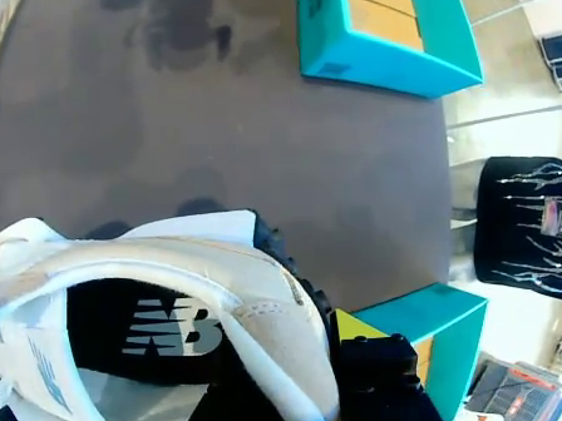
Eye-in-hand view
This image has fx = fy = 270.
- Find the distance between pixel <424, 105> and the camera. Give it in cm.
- ~45.5 centimetres
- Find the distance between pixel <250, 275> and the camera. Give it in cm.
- ~8.3 centimetres
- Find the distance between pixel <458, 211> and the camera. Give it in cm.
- ~62.1 centimetres
